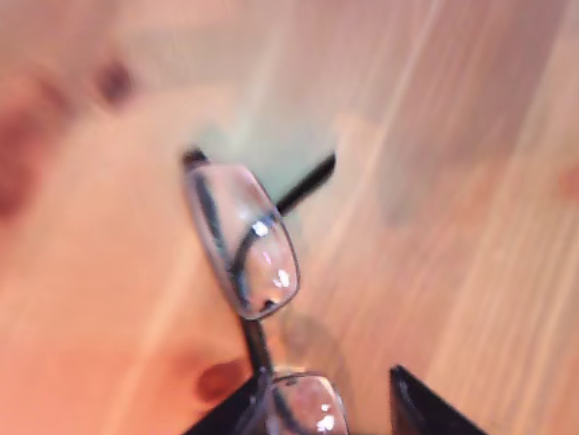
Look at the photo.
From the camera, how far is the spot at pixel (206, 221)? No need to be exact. It's about 20 centimeters away.
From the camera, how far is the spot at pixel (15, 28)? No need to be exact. It's about 20 centimeters away.
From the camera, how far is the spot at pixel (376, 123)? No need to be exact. It's about 21 centimeters away.
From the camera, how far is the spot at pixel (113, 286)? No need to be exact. It's about 19 centimeters away.
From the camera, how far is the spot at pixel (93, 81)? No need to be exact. It's about 20 centimeters away.
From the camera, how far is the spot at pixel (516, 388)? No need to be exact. It's about 21 centimeters away.
